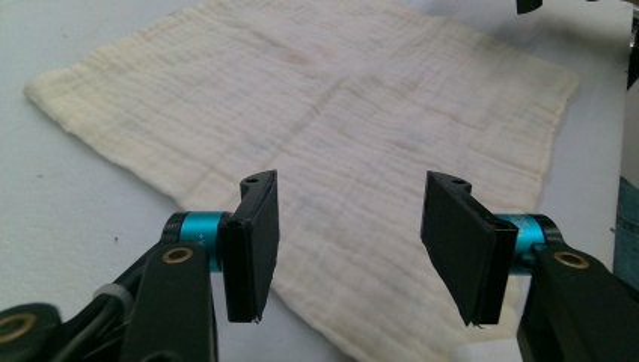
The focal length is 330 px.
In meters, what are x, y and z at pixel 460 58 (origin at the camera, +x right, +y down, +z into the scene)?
(0.119, -0.104, 0.275)

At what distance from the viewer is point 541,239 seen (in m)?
0.075

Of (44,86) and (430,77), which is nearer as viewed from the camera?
(44,86)

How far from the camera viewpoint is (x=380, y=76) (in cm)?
24.6

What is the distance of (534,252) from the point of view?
0.073m

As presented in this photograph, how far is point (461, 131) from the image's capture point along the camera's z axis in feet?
0.707

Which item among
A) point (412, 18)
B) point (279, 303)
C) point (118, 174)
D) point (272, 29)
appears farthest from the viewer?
point (412, 18)

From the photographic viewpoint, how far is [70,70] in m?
0.216

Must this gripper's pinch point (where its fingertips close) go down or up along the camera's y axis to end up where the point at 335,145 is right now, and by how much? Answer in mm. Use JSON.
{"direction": "up", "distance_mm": 29}

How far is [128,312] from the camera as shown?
63 mm

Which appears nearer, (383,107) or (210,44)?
(383,107)

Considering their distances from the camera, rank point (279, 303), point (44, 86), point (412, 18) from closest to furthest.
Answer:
point (279, 303), point (44, 86), point (412, 18)

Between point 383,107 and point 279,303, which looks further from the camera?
point 383,107

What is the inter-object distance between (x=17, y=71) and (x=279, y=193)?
0.196 m

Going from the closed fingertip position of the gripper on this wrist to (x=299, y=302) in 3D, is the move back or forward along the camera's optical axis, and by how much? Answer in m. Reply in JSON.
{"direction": "forward", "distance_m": 0.023}

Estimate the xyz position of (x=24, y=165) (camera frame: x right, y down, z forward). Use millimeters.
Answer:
(-151, -8, 166)

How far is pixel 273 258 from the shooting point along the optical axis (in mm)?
93

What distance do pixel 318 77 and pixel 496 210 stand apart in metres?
0.146

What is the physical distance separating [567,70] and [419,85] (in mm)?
147

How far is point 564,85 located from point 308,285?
0.270 metres

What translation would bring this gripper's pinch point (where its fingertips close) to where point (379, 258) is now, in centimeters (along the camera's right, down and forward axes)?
(1.8, 2.9, 3.9)

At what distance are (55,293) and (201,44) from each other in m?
0.193

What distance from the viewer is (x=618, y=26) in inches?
13.77

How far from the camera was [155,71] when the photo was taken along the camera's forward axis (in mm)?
225

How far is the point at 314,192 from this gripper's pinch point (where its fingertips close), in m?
0.061

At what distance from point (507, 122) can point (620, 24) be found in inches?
10.37

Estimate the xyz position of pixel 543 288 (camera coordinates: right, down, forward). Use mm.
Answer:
(44, 21, 64)
